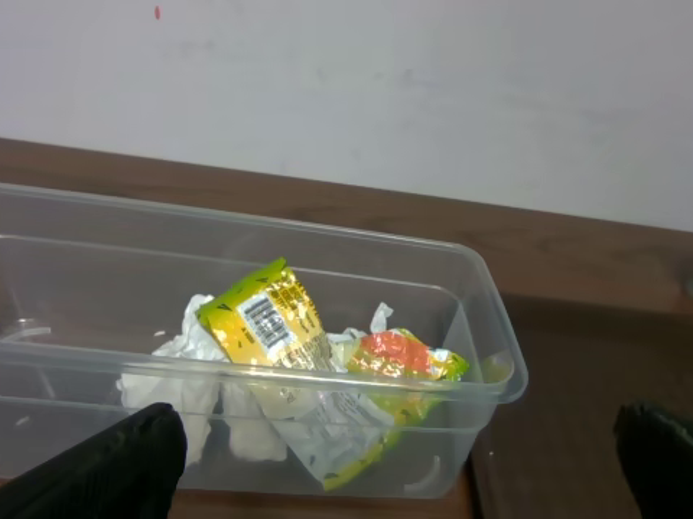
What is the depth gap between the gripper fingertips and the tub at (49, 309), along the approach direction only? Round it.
8 in from the fingertips.
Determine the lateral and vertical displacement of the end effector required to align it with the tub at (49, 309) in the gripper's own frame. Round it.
Go 9 in left and 4 in down.
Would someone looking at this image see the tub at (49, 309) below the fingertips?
No.
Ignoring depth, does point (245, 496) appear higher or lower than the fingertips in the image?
In the image, point (245, 496) appears lower than the fingertips.
